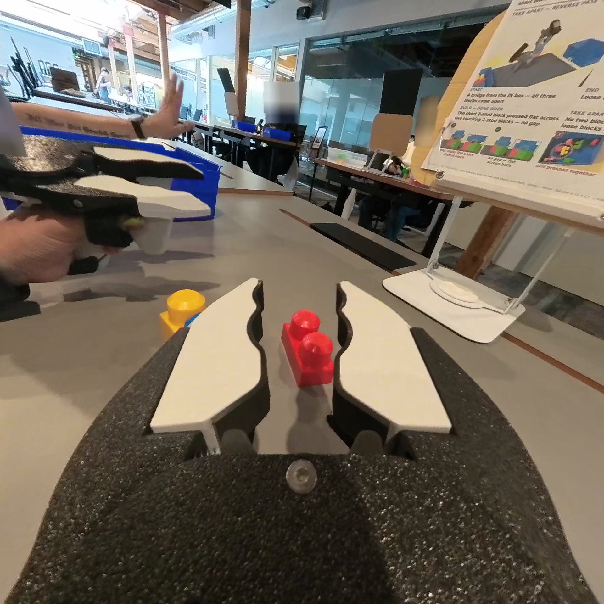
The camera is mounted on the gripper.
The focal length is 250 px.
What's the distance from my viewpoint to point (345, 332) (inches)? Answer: Looks like 3.7 in.
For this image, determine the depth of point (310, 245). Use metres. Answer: It's roughly 0.507 m from the lens.
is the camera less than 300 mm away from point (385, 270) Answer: Nope.
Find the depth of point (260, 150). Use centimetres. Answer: Maybe 346.0 cm.
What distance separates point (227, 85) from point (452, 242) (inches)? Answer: Best guess: 141.4 in.
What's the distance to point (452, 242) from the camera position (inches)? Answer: I'd estimate 142.3 in.
